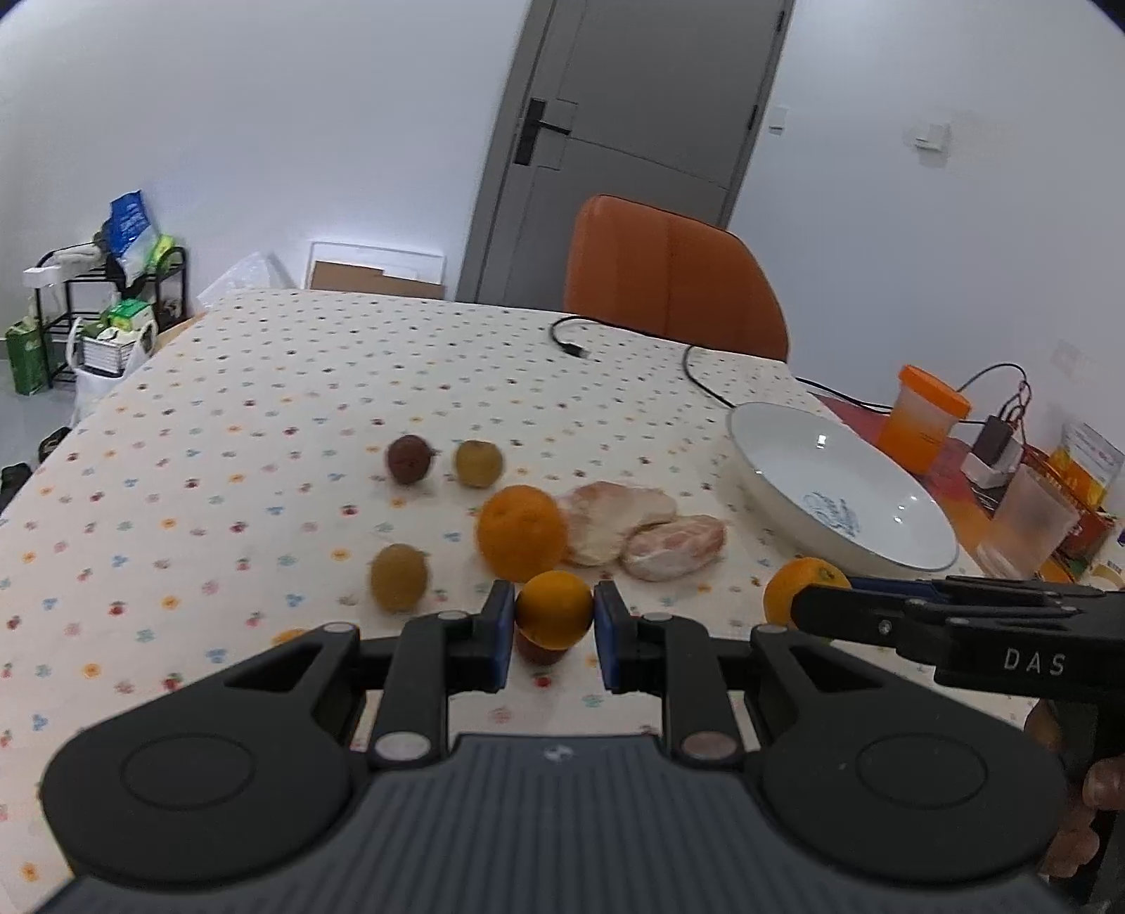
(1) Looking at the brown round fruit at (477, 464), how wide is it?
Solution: About 2.6 centimeters.
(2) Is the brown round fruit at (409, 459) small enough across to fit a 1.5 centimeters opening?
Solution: Nope.
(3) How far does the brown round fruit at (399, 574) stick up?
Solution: About 2.2 centimeters.
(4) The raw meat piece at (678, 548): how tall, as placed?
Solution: About 2.2 centimeters.
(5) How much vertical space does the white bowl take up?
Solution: About 4.0 centimeters.
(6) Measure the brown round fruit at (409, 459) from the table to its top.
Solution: About 2.2 centimeters.
